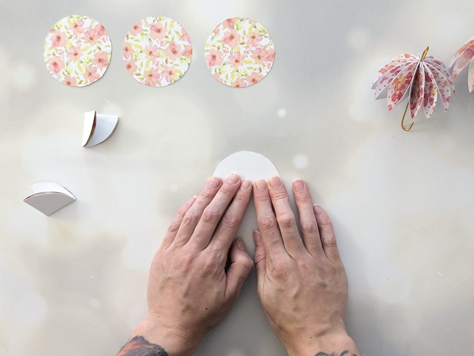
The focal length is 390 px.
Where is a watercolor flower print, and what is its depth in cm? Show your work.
Pixel: (77, 51)
Endpoints: (73, 86), (81, 16)
Apparent span = sqrt((81 - 73)**2 + (86 - 16)**2) = 70 px
True span ~ 7.8 cm
Depth = focal length * true span / apparent span = 390 * 7.8 / 70 = 43.5 cm
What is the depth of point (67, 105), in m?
0.437
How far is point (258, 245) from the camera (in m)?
0.432
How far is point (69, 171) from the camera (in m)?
0.438
